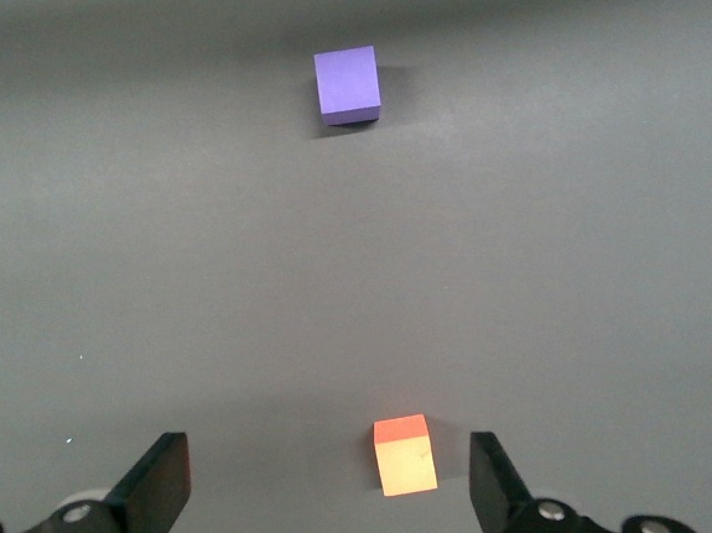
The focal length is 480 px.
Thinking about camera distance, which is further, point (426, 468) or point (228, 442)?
point (228, 442)

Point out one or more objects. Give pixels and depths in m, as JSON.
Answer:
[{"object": "purple block", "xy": [346, 83], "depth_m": 0.487}, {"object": "orange block", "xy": [404, 453], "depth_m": 0.524}]

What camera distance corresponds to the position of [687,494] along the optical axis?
57.5 cm

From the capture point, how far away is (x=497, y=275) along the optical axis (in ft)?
1.835

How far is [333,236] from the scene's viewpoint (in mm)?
561

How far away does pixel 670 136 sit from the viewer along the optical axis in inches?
21.26

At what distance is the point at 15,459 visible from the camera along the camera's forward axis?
598 millimetres

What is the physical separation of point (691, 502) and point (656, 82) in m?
0.501

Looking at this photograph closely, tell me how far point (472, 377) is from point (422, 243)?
172 mm

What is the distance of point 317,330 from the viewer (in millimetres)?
571

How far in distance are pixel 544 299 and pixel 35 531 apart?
0.541m

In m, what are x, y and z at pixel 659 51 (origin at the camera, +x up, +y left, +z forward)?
(0.237, -0.334, 0.533)

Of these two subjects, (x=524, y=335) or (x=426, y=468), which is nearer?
(x=426, y=468)

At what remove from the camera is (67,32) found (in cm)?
55.0

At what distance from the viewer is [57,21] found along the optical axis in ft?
1.802

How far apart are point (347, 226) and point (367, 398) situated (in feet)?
0.684

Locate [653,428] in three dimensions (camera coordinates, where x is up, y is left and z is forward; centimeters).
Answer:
(-19.5, -35.7, 56.9)
